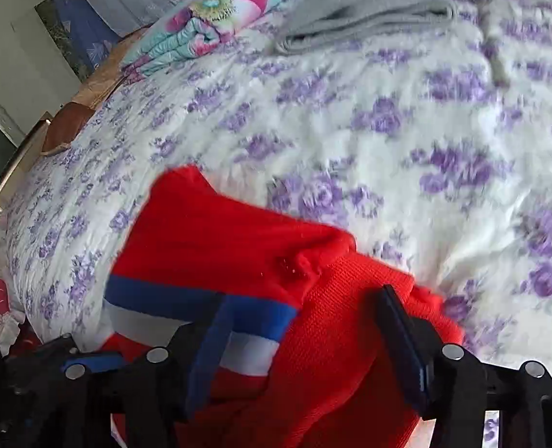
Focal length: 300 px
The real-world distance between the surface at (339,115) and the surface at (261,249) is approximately 14.2 cm.
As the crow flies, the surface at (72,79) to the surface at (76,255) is 179.8 cm.
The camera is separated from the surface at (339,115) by 22.7 cm.
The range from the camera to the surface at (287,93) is 29.2 cm.
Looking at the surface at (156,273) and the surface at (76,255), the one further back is the surface at (76,255).
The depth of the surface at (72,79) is 139.8 cm.
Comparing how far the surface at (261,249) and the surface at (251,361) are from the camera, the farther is the surface at (261,249).
